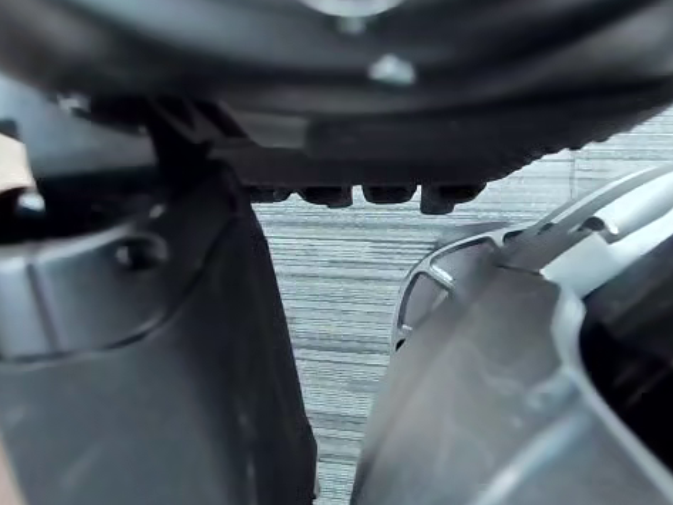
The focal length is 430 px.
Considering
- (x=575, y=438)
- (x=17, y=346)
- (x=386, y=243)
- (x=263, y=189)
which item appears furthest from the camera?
(x=386, y=243)

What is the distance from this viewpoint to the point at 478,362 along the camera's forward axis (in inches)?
3.86

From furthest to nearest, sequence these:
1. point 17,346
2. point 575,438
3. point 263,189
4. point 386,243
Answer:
point 386,243 → point 263,189 → point 575,438 → point 17,346

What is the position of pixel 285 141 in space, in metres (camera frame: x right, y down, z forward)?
(-0.007, -0.016, 0.063)

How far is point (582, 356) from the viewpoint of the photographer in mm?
87

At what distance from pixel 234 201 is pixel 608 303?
0.083m

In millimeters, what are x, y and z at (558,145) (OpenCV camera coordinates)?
(35, -17, 71)

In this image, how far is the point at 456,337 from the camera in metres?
0.110

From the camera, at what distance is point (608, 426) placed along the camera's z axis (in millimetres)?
69

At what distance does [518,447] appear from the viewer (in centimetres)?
7.4

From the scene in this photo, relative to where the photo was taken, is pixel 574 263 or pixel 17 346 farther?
pixel 574 263

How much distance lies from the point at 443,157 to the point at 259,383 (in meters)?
0.046

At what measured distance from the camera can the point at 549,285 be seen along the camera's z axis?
0.098 meters

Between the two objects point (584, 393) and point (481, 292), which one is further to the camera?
point (481, 292)

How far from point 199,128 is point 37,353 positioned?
0.109ft

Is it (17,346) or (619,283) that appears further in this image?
(619,283)

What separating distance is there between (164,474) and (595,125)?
7.3 cm

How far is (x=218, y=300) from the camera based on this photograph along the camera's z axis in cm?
5.5

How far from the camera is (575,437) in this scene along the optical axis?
7.0 centimetres

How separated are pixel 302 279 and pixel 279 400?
1.978 ft

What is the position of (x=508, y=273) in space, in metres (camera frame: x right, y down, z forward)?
(0.043, 0.006, 0.109)

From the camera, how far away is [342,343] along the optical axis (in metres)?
0.639

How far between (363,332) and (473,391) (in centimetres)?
55.1
